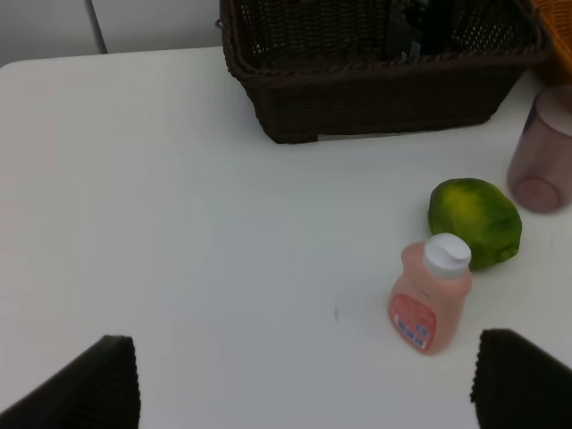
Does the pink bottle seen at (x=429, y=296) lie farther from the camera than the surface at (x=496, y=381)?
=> Yes.
